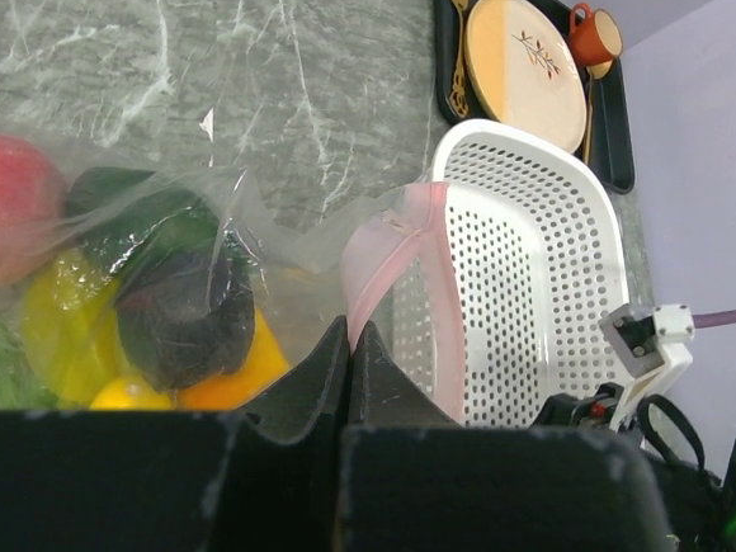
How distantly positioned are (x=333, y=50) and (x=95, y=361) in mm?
327

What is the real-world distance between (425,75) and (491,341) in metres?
0.272

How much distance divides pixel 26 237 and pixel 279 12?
0.275 meters

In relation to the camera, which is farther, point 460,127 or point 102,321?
point 460,127

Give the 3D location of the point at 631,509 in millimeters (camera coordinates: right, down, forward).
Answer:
(16, 14, 30)

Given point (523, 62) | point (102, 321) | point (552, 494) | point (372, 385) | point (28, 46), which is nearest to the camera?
point (552, 494)

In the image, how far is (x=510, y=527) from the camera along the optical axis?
0.029 meters

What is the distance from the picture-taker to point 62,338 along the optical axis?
0.794 feet

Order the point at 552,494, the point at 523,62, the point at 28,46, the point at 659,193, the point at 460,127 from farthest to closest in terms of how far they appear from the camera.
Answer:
the point at 659,193, the point at 523,62, the point at 460,127, the point at 28,46, the point at 552,494

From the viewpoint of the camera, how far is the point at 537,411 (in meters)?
0.491

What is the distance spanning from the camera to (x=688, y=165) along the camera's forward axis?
67.8 cm

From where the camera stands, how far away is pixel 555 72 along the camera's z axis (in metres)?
0.611

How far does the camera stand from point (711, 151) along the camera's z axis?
65.4 cm

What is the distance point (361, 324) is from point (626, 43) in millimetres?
817

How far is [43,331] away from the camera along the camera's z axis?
24.6 cm

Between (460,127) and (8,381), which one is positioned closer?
(8,381)

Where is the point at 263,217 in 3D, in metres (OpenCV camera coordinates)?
(-0.077, -0.043, 0.368)

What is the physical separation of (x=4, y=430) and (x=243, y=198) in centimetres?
34.1

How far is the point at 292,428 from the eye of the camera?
7.1 cm

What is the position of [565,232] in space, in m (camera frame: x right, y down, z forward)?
(0.201, -0.044, 0.501)

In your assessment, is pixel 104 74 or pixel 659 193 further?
pixel 659 193

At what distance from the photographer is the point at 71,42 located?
1.044 feet

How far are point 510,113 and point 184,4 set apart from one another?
13.64 inches
